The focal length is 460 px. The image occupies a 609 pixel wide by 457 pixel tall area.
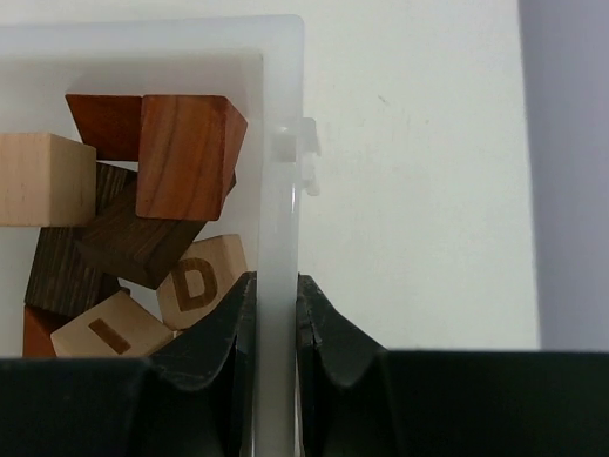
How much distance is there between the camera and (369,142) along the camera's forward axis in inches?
12.28

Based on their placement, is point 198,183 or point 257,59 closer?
point 257,59

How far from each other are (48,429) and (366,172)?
0.29 metres

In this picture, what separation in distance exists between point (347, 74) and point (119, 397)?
0.29m

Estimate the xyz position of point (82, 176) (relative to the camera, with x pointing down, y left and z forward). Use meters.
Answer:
(-0.019, 0.080, 0.161)

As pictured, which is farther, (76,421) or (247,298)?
(247,298)

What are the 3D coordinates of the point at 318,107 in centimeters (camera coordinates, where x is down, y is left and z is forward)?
(-7.5, -0.8, 28.7)

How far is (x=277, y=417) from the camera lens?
0.12m

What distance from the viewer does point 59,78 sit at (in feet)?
0.46

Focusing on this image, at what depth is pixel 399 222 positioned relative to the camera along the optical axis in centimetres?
32.8

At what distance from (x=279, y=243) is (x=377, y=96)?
0.23m

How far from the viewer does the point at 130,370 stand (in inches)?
1.49

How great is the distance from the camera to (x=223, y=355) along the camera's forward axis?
0.08m

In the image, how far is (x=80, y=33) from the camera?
127mm

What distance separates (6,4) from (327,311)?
0.20 m

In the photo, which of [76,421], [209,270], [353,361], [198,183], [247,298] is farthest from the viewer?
[209,270]

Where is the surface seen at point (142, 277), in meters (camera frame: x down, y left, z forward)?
(0.017, 0.056, 0.157)

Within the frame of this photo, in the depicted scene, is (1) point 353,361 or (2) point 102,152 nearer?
(1) point 353,361

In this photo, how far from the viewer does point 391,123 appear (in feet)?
1.06

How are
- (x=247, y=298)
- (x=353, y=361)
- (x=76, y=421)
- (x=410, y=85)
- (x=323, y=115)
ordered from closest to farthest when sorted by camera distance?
(x=76, y=421) < (x=353, y=361) < (x=247, y=298) < (x=323, y=115) < (x=410, y=85)

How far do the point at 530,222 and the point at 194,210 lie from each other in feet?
1.20

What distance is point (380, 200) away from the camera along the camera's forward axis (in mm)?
318
